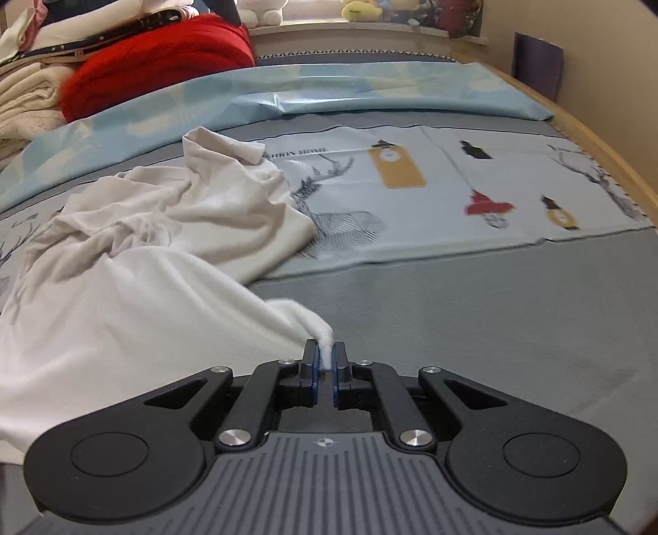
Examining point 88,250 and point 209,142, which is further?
point 209,142

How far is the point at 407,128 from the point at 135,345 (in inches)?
21.62

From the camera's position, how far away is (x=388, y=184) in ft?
1.312

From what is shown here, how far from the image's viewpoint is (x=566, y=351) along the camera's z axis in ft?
0.746

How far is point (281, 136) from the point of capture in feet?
1.678

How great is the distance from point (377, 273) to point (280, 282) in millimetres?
95

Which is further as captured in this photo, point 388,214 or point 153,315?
point 388,214

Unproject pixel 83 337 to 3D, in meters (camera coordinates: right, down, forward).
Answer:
(-0.258, 0.065, 0.246)

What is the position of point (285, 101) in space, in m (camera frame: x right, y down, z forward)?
(-0.085, -0.362, 0.564)

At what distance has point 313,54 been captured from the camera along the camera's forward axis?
100.0 cm

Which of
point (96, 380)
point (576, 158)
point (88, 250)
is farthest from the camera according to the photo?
point (576, 158)

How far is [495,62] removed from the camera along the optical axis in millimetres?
984

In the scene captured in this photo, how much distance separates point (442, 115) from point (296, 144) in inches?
13.44

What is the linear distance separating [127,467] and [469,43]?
61.74 inches

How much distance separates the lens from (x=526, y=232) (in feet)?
1.095

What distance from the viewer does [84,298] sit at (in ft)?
0.896

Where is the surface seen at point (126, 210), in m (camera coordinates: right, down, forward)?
(-0.281, -0.092, 0.359)

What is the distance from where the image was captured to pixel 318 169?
430 millimetres

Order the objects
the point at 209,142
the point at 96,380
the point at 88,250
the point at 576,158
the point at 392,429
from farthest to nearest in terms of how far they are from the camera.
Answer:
the point at 576,158
the point at 209,142
the point at 88,250
the point at 96,380
the point at 392,429

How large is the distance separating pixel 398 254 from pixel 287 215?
12.5 centimetres

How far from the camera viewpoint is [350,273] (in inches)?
11.88

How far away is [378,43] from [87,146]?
113.7 cm

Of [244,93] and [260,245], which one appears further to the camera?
[244,93]
